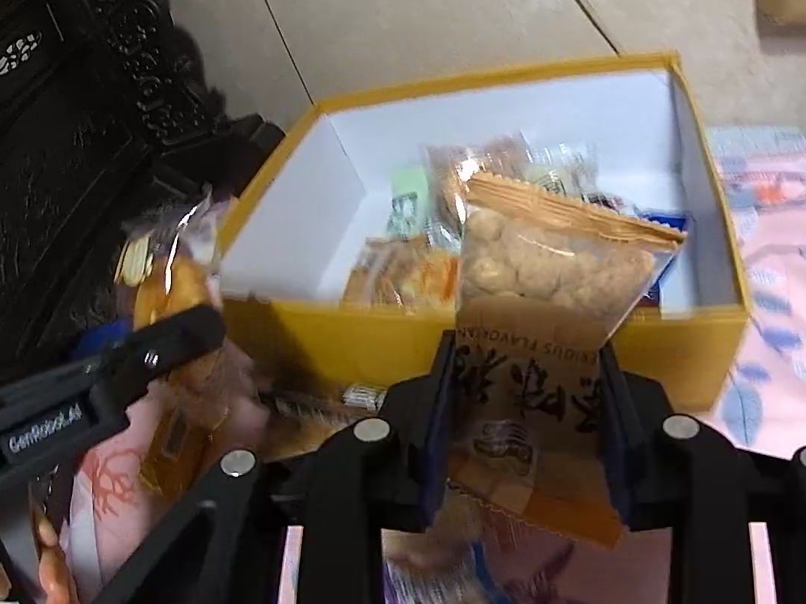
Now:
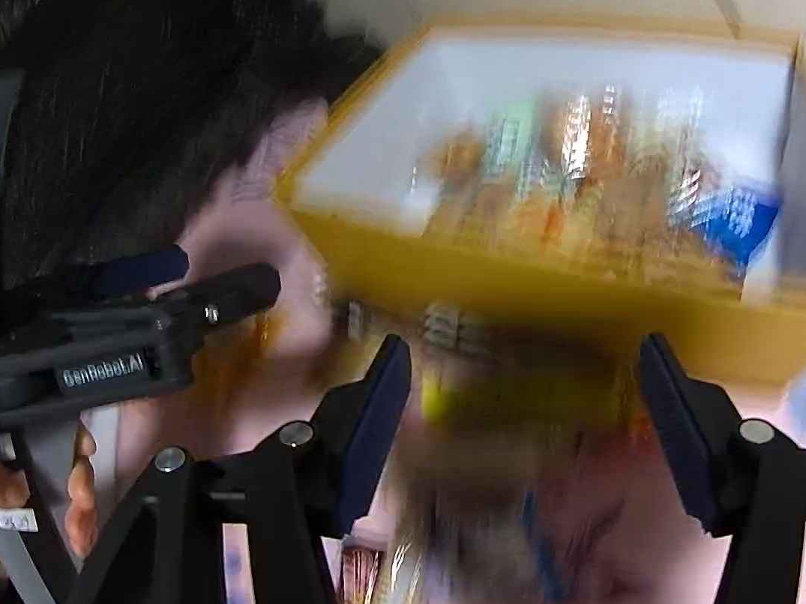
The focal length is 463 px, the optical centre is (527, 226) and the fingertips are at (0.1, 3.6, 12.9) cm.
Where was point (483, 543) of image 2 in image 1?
[440, 600]
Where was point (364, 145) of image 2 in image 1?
[269, 227]
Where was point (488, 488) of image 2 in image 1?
[435, 546]
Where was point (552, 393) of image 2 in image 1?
[484, 447]
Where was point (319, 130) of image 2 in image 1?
[229, 216]
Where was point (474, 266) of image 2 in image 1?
[392, 330]
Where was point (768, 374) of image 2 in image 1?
[694, 385]
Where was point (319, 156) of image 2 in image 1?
[232, 241]
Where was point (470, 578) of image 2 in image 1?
out of view
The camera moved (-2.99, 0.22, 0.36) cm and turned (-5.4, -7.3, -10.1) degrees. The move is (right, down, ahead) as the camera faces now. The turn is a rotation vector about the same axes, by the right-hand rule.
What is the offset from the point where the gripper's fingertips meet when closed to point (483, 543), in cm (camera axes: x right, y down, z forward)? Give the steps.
Match in image 1: (440, 600)
Lens distortion: too large to triangulate
Depth by eye ≈ 20.0 cm
Right of the camera ≈ -2.4 cm
Down from the camera ≈ 16.7 cm
From the fingertips = (right, down, depth) - fingertips = (-2.4, 16.7, 20.0) - (0.1, 3.6, 12.9) = (-2.5, 13.1, 7.1) cm
Between the fingers? no
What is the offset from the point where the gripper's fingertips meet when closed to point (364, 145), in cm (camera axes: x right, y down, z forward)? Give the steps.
Match in image 1: (269, 227)
Lens distortion: too large to triangulate
Depth by eye ≈ 34.3 cm
Right of the camera ≈ -12.9 cm
Down from the camera ≈ -6.4 cm
From the fingertips = (right, down, depth) - fingertips = (-12.9, -6.4, 34.3) - (0.1, 3.6, 12.9) = (-13.0, -10.0, 21.4) cm
Between the fingers? no
